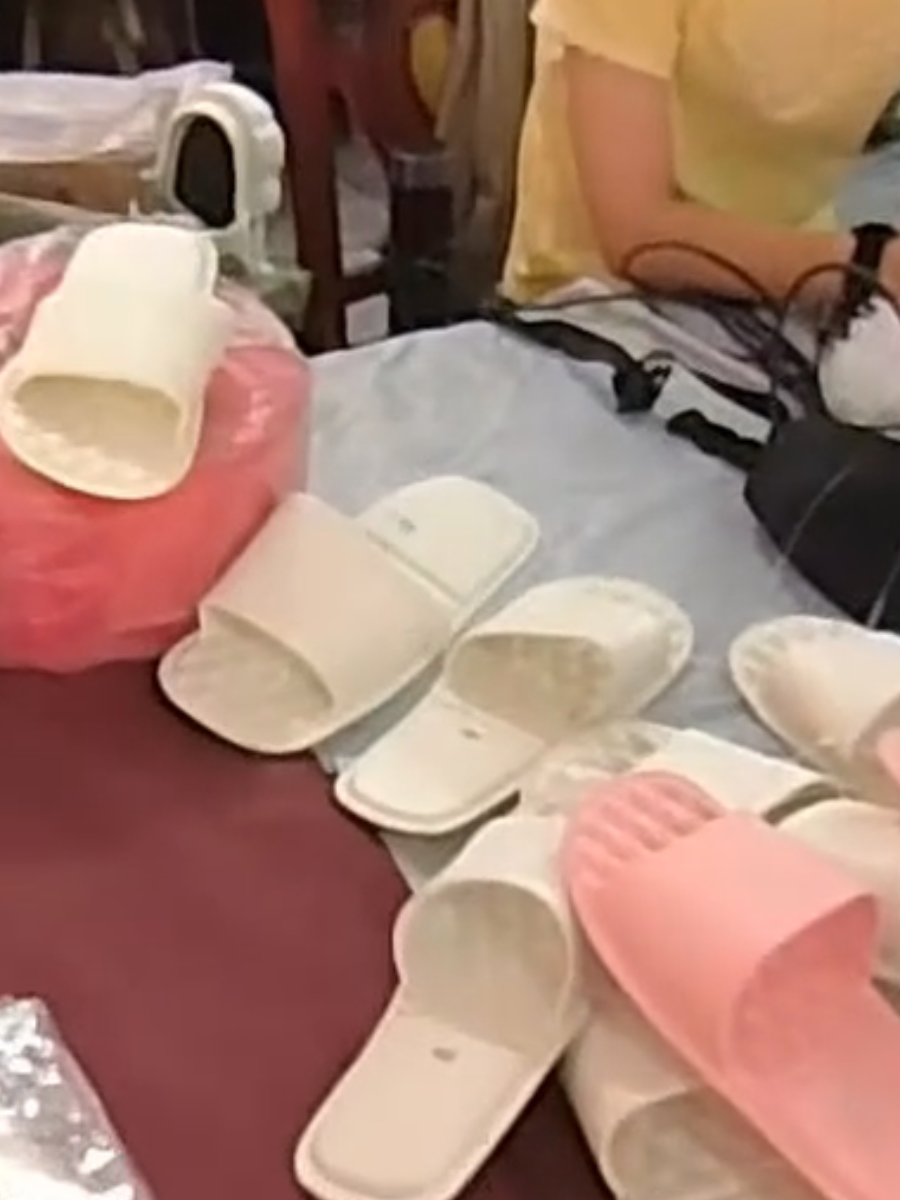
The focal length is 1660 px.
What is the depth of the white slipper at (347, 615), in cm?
92.2
